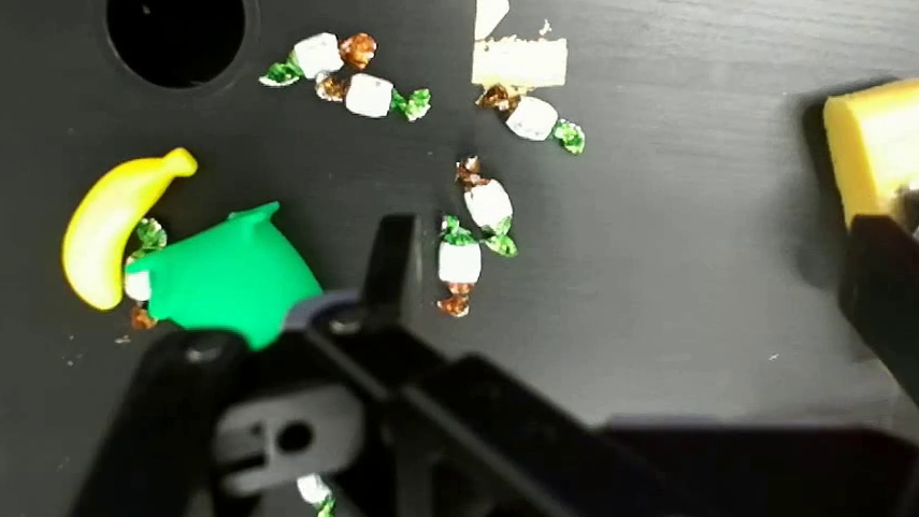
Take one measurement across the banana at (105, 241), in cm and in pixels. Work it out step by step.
Actual span ≈ 8.7 cm
Endpoints: (75, 294), (154, 157)
Span in pixels = √((154 - 75)² + (294 - 157)²) = 158 px
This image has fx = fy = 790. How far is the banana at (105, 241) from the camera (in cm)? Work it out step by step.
Depth = focal length · actual span / span in pixels = 790 · 8.7 / 158 = 43.5 cm
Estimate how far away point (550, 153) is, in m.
0.430
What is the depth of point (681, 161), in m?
0.432
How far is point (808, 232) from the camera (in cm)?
43.8
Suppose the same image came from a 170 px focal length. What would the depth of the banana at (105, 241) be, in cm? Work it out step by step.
Depth = focal length · actual span / span in pixels = 170 · 8.7 / 158 = 9.4 cm
